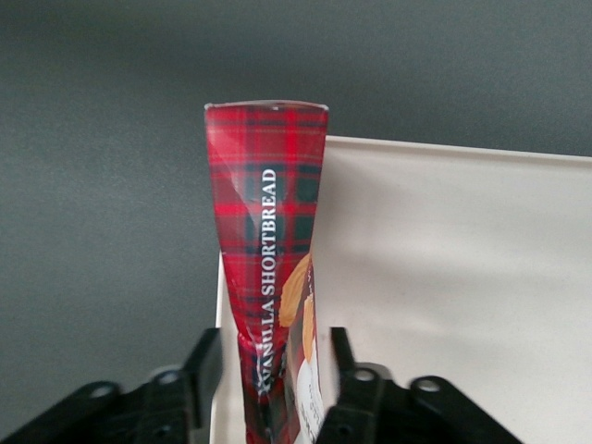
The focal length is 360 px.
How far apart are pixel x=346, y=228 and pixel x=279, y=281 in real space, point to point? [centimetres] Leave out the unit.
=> 13
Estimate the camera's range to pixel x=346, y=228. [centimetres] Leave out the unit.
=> 23
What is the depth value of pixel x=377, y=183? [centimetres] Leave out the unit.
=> 23
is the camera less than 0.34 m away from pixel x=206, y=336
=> yep
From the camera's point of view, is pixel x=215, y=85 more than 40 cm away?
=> nope
